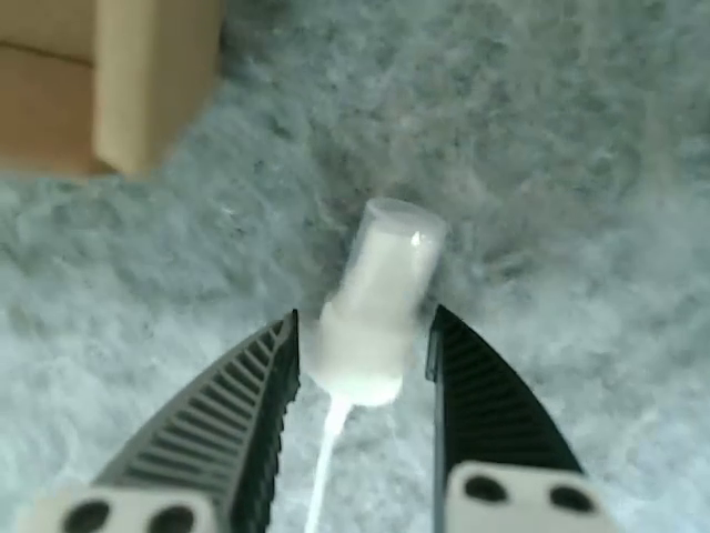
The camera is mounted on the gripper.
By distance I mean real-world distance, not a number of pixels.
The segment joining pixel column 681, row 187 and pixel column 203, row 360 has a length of 13.3cm.
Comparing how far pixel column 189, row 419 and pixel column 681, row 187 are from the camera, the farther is pixel column 681, row 187.
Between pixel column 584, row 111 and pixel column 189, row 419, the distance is 10.9cm.
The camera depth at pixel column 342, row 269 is 13.2cm.
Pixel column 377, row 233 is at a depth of 11.7cm.
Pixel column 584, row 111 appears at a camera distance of 11.8cm.
